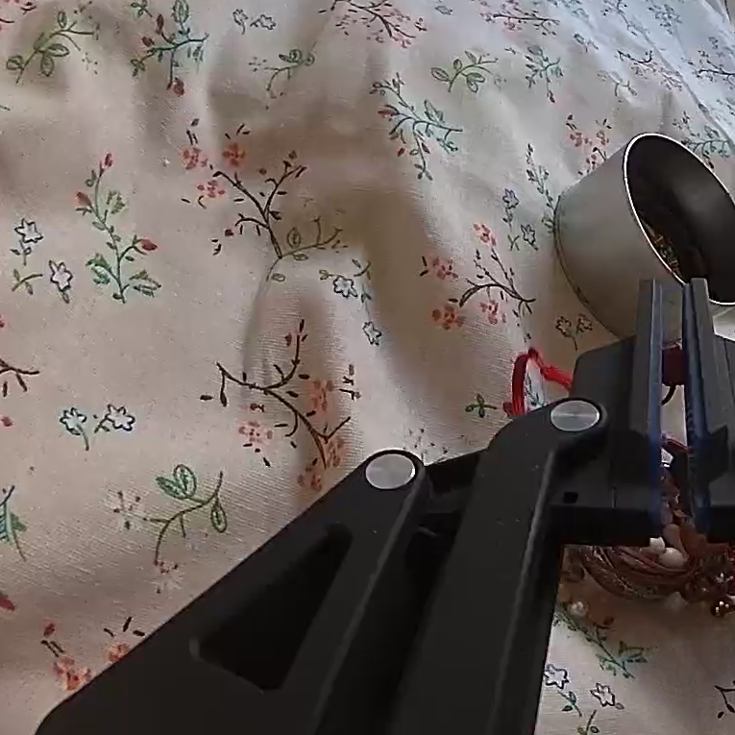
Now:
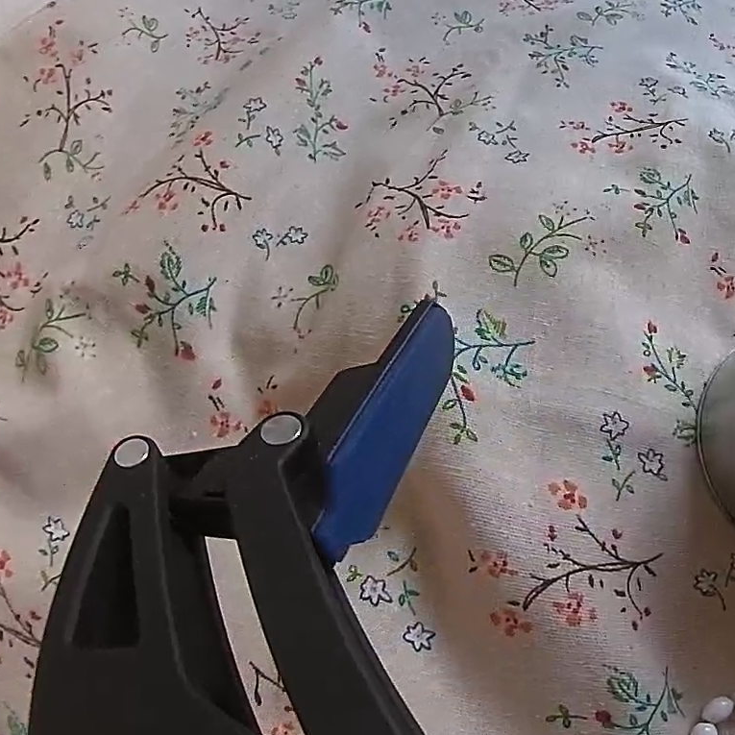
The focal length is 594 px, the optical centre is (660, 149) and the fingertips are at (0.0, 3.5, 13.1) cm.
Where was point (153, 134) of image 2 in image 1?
out of view
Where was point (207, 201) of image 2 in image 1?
out of view
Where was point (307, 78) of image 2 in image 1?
out of view
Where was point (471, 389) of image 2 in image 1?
[427, 146]
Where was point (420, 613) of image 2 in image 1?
[371, 315]
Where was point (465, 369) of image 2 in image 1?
[422, 133]
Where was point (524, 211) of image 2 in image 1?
[453, 46]
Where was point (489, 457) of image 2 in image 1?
[439, 193]
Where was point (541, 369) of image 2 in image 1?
[466, 149]
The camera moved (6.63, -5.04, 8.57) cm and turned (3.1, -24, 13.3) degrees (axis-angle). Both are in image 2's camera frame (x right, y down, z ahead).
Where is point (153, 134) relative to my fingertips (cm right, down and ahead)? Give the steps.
In image 1: out of view, so can't triangulate
Estimated depth ≈ 21.0 cm
Right of the camera ≈ -24.7 cm
Down from the camera ≈ -0.7 cm
From the fingertips = (right, down, depth) - fingertips = (-24.7, -0.7, 21.0) - (0.0, 3.5, 13.1) = (-24.7, -4.2, 7.9) cm
Is that point where the fingertips would close? no
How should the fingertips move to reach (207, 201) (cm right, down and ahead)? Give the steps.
In image 1: out of view, so can't triangulate
Estimated depth ≈ 18.0 cm
Right of the camera ≈ -17.6 cm
Down from the camera ≈ 2.0 cm
From the fingertips = (right, down, depth) - fingertips = (-17.6, 2.0, 18.0) - (0.0, 3.5, 13.1) = (-17.6, -1.5, 4.9) cm
Is that point where the fingertips would close? no
